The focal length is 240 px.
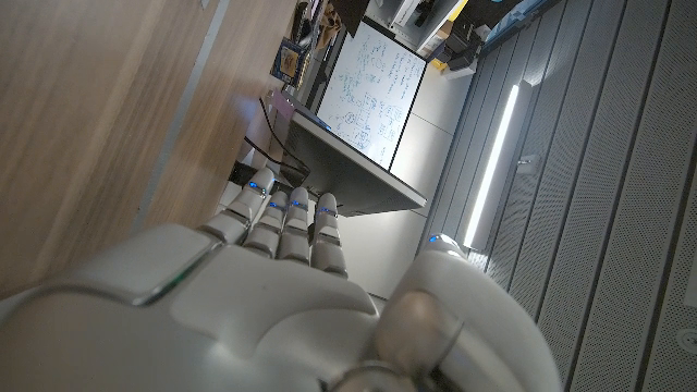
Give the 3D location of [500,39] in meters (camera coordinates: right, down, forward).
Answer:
(1.597, -1.528, 2.460)

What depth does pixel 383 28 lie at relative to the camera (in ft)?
6.918

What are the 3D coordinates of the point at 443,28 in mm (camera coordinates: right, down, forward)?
(914, -1463, 2207)

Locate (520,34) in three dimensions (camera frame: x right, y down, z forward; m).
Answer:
(1.646, -1.447, 2.254)

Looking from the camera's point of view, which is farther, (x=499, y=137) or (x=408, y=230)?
(x=408, y=230)

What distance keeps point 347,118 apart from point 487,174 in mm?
1191

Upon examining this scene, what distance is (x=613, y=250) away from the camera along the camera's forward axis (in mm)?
1109

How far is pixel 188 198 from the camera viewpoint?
329 millimetres

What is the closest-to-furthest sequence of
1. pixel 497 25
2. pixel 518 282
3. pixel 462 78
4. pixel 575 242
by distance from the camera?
pixel 575 242
pixel 518 282
pixel 497 25
pixel 462 78

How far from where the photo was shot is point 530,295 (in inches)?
53.87

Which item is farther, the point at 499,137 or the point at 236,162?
the point at 499,137

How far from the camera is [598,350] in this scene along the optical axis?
1042mm

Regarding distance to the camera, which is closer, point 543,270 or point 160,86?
point 160,86

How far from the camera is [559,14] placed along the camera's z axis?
1899mm

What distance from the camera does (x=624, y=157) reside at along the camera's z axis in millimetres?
1193

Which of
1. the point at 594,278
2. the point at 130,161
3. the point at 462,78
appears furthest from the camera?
the point at 462,78

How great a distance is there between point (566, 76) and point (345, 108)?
5.106 feet

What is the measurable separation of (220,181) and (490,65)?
9.854 ft

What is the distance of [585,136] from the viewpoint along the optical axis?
1.395 metres

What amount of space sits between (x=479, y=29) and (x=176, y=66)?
9.457ft

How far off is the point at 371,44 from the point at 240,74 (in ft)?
6.798

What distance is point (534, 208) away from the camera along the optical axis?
5.052ft

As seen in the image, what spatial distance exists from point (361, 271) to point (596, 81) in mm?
2141
